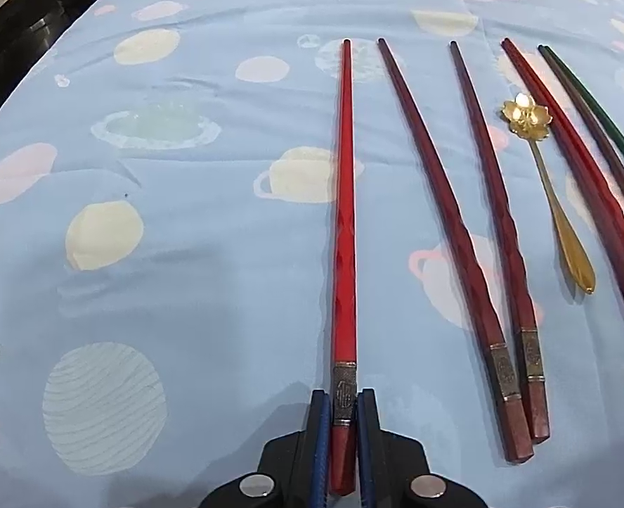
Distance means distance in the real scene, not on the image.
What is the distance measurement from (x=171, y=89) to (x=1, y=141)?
11.0 centimetres

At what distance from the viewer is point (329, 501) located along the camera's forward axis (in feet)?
0.36

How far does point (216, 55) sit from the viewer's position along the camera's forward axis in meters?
0.23

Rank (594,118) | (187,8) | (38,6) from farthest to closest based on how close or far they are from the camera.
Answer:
1. (38,6)
2. (187,8)
3. (594,118)

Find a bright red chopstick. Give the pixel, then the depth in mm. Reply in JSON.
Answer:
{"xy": [343, 226], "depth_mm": 162}

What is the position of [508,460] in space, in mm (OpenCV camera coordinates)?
(61, 64, 114)

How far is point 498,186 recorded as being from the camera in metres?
0.17

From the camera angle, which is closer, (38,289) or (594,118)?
(38,289)

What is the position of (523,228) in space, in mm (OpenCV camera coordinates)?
(88, -12, 164)

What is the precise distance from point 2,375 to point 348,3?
1.000ft

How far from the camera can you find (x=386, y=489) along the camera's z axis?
0.07 m

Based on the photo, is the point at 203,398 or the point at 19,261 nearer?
the point at 203,398

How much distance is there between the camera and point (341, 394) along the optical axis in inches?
4.98

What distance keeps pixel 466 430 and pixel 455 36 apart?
0.25 metres

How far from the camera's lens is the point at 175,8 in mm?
279

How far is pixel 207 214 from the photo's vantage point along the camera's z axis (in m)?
0.17

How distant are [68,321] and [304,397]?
9.1 centimetres

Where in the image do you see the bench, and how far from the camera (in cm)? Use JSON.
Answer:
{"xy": [130, 269], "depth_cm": 15.3}

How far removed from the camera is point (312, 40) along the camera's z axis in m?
0.24
